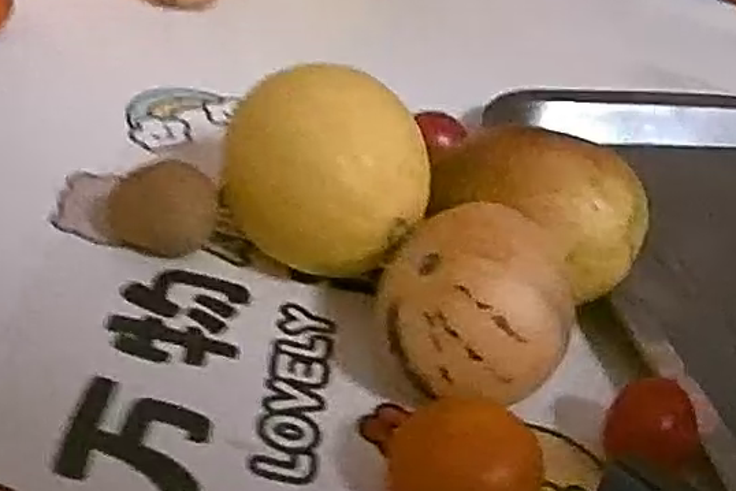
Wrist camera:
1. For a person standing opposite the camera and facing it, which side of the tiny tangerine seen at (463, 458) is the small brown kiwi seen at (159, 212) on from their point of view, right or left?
Right.
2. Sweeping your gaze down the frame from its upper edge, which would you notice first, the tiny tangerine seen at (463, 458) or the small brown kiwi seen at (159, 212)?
The small brown kiwi.
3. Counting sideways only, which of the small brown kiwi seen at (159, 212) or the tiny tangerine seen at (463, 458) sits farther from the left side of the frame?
The tiny tangerine.
